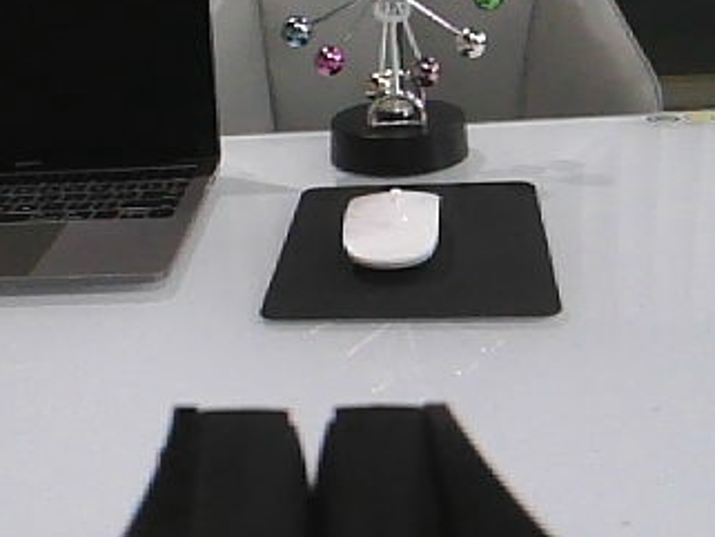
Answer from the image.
how far away is the spot at (364, 319) from the camera in this shot
Round it.

59 centimetres.

Of the spot at (3, 150) and the spot at (533, 215), which sits deeper in the scene?

The spot at (3, 150).

The spot at (504, 375) is how far from the camera? Round it.

54 centimetres.

Could you check if the spot at (108, 515) is closer to the camera than 80 centimetres? Write 1 for yes and 0 for no.

1

Estimate depth: the spot at (513, 435). Round it.

49 centimetres.

Tell me if the spot at (94, 41) is beyond 200 centimetres from the camera. Write 1 for yes and 0 for no.

0

